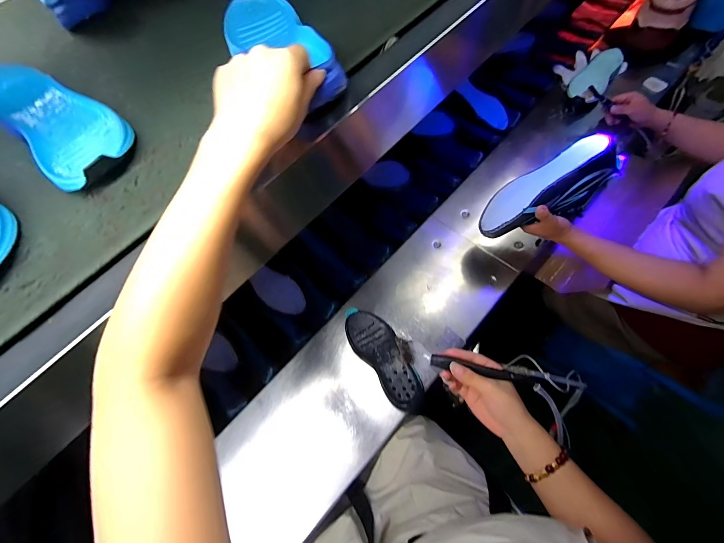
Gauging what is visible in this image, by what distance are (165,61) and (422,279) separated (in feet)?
1.941

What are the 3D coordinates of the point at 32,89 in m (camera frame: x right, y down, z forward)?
(-0.417, -0.230, 0.405)

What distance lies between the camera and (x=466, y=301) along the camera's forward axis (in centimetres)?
67.4

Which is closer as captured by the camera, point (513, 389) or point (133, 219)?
point (133, 219)

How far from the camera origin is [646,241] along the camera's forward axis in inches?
26.92

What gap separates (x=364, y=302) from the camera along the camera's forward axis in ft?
2.314

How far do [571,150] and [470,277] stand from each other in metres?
0.296

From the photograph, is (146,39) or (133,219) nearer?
(133,219)

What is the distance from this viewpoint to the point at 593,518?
339 mm

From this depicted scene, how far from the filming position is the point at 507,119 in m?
0.945

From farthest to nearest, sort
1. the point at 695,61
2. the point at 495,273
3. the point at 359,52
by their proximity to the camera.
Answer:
the point at 695,61 > the point at 495,273 > the point at 359,52

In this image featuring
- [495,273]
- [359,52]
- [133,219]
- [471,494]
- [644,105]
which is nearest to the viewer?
[133,219]

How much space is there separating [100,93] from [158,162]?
0.183 metres

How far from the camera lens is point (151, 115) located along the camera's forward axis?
0.408 meters

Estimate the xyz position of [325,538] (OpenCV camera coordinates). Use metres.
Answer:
(-0.063, 0.462, 0.554)

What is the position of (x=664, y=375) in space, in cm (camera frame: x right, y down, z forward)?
(73.1, 25.2, 77.1)

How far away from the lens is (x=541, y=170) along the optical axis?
23.18 inches

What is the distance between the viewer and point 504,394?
393mm

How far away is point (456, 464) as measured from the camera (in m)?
0.541

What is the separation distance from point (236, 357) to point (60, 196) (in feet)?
1.461

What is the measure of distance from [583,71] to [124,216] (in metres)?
1.159

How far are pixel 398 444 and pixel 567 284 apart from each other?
531 millimetres

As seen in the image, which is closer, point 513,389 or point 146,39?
point 513,389
